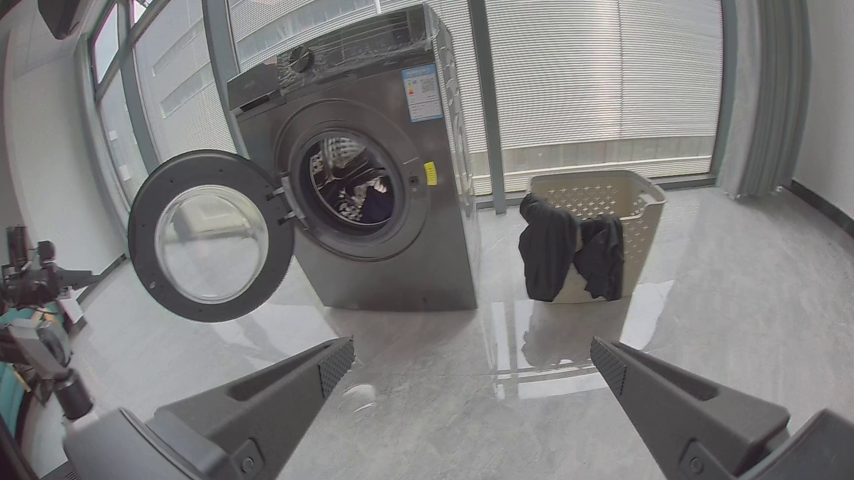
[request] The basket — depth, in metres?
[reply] About 0.785 metres
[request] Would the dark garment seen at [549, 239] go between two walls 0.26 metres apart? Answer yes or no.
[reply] Yes
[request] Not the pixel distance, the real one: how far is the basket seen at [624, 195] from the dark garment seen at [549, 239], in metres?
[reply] About 0.407 metres
